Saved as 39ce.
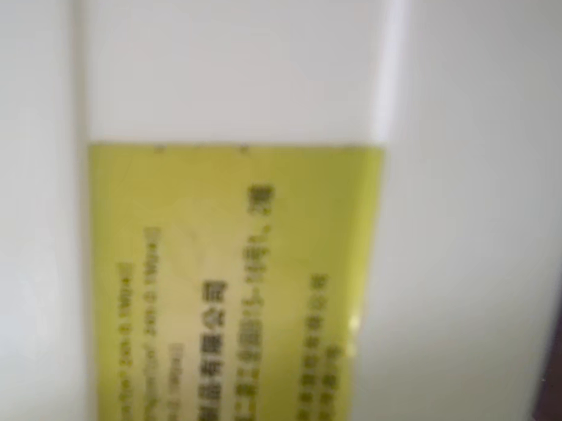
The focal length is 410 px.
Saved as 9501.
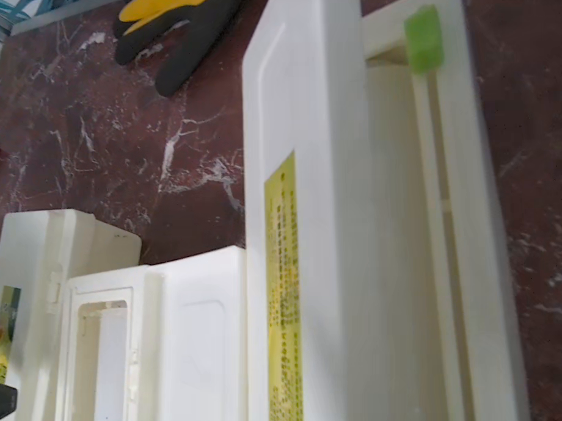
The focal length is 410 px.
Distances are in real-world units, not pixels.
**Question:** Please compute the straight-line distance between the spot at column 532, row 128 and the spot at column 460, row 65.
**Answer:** I'd say 8.2 cm.

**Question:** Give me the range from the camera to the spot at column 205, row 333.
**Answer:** Approximately 20.8 cm.

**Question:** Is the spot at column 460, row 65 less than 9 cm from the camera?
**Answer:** No.

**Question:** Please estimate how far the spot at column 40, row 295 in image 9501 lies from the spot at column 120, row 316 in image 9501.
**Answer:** Roughly 7.0 cm.

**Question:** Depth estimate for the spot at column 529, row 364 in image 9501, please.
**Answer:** It's roughly 21.6 cm from the lens.

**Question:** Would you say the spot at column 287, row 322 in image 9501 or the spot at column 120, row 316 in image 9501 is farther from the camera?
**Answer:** The spot at column 120, row 316 in image 9501 sits farther back.

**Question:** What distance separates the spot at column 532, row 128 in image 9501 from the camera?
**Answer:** Estimated at 24.5 cm.

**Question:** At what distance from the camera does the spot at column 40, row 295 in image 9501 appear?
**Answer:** Estimated at 26.4 cm.

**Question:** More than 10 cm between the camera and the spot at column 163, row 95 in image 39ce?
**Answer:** No.

